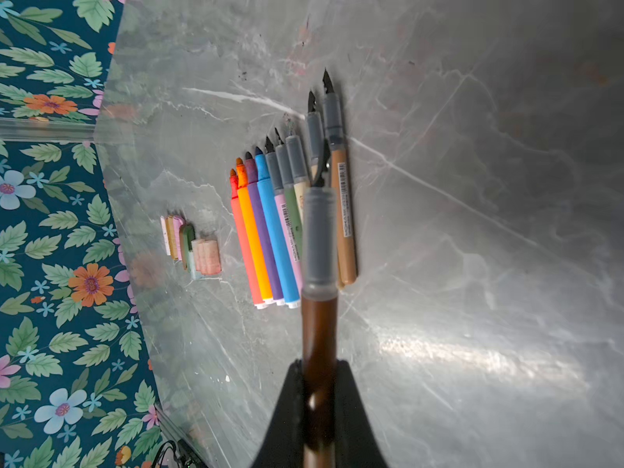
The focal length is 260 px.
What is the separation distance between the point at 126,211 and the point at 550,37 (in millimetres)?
707

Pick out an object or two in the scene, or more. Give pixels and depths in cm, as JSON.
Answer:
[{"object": "uncapped brown pen", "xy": [319, 324], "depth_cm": 7.7}]

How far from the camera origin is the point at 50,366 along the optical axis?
65.3 cm

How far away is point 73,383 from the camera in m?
0.68

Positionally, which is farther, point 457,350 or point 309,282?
point 457,350

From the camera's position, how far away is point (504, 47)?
0.336 ft

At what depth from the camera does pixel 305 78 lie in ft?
0.57

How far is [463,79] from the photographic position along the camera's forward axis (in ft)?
0.37

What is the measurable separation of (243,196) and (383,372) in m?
0.17

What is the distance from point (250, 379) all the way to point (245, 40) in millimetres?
327

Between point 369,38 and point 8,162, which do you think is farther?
point 8,162

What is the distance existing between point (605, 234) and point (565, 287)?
0.076 feet

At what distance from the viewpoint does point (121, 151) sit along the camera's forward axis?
0.53m

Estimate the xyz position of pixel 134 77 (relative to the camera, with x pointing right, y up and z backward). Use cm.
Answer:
(-27.3, 22.7, -40.2)

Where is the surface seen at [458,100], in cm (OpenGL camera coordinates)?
(6.7, 5.7, -11.7)

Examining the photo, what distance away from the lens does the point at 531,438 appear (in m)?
0.12

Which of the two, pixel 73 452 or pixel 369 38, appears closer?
pixel 369 38

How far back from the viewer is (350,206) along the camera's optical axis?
169mm
